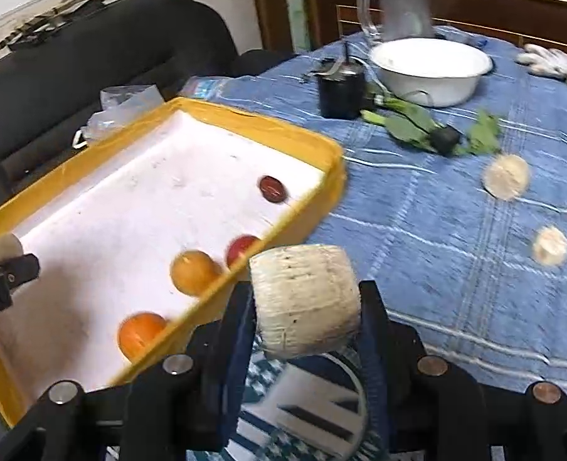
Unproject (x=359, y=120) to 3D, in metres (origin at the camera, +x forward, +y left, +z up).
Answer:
(0.420, -0.086, 0.124)

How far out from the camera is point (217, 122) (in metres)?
0.400

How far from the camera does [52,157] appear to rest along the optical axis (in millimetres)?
886

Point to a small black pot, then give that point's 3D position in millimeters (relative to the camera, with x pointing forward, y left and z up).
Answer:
(342,90), at (398, -63, 152)

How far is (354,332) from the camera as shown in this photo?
0.360 ft

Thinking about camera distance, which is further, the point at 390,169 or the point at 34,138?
the point at 34,138

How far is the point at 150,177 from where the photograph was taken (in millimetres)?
375

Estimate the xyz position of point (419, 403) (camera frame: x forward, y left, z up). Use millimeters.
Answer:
(68, -26, -35)

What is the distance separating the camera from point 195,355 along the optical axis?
0.268 feet

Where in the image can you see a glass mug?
(398,2)

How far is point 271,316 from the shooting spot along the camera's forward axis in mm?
104

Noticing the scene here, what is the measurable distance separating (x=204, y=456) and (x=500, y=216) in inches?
10.67

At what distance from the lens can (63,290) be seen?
0.279 metres

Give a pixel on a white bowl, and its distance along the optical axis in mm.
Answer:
(433, 62), 454 mm

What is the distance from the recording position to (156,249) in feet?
1.001

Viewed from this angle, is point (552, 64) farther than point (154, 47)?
No

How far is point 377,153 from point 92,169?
0.949 ft

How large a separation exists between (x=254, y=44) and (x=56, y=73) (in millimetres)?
942

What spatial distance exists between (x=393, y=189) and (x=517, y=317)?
0.156 m

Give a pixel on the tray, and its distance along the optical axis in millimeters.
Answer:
(332, 172), 294 millimeters

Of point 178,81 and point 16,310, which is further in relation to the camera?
point 178,81
